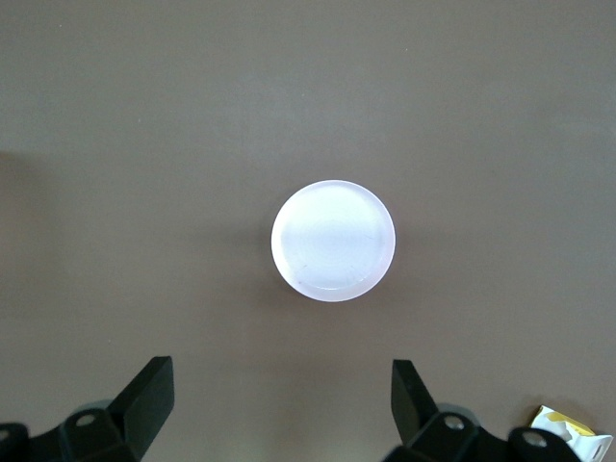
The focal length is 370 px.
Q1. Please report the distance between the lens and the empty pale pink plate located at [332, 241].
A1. The camera sees the empty pale pink plate located at [332, 241] at a depth of 22.6 in.

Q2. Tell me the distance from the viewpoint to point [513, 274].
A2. The z-distance from the camera to point [513, 274] is 23.2 in.

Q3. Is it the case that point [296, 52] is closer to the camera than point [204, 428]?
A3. Yep.

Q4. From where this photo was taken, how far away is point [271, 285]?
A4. Point [271, 285] sits 23.1 in from the camera.

